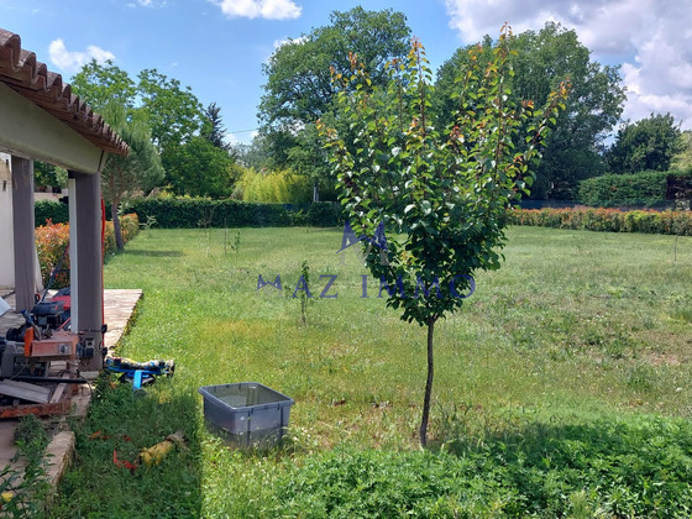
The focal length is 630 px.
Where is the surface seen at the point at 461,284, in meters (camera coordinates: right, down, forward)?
(0.99, 0.22, 5.36)

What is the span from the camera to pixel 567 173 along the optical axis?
171 feet

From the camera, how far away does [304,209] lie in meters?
42.9

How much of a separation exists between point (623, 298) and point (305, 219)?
31918 millimetres

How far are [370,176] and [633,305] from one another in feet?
25.1

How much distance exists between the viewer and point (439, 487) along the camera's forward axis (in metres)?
3.93

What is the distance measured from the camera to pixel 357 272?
16.4 meters

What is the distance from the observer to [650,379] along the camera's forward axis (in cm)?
702

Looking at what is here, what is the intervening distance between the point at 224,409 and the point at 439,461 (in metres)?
1.77

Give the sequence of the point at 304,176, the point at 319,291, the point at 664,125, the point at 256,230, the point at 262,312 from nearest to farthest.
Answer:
the point at 262,312 → the point at 319,291 → the point at 256,230 → the point at 304,176 → the point at 664,125

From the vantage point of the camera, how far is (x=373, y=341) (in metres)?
8.66

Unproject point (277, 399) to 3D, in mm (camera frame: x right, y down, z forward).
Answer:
(-607, 1244, 5583)

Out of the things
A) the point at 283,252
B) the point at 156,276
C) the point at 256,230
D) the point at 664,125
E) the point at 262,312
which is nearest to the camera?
the point at 262,312

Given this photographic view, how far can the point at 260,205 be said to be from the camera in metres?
40.9

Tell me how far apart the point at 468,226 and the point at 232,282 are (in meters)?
9.91

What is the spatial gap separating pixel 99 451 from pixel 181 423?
0.79m

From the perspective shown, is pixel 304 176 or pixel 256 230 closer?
pixel 256 230

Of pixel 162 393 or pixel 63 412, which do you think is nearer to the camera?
pixel 63 412

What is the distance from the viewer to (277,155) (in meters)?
48.4

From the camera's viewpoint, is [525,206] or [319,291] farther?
[525,206]

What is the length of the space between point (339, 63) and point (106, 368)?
145 ft

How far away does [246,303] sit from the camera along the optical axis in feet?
37.7

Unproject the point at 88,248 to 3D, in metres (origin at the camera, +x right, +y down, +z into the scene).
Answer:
(-2.64, -0.11, 6.51)
